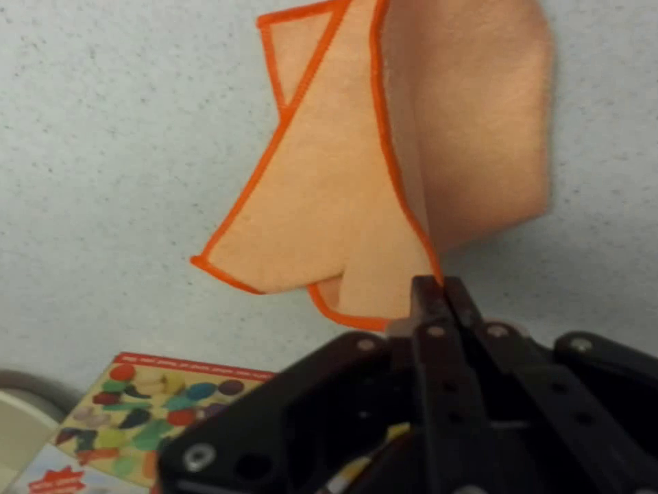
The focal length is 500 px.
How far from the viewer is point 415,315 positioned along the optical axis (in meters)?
0.148

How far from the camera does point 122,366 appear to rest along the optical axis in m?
0.339

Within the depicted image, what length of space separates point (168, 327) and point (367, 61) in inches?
8.40

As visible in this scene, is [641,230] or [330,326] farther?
[330,326]

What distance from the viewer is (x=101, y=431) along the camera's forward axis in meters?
0.287

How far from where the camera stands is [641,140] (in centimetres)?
24.9

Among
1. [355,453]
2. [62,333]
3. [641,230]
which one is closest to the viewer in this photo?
[355,453]

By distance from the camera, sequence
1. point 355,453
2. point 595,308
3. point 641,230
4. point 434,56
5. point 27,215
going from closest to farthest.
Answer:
point 355,453 → point 434,56 → point 641,230 → point 595,308 → point 27,215

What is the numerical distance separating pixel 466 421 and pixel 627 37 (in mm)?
224

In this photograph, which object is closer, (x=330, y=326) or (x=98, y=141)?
(x=98, y=141)

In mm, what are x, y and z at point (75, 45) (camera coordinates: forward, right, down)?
(267, -133, -105)

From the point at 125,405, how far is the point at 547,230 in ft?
0.874

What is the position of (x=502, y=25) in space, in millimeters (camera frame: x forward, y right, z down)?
(231, 80, -102)

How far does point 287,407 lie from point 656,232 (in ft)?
0.829

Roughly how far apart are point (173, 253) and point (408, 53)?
0.592ft

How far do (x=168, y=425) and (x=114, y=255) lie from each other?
0.109 meters

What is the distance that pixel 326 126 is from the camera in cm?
25.5

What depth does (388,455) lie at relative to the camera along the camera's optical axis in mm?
90

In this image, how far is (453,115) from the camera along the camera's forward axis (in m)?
0.250

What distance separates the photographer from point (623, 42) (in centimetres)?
23.2

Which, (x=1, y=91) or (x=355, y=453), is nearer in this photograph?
(x=355, y=453)

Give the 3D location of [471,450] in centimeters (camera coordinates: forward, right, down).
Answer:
(7.9, 2.2, 3.2)

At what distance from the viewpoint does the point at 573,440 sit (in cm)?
8.2
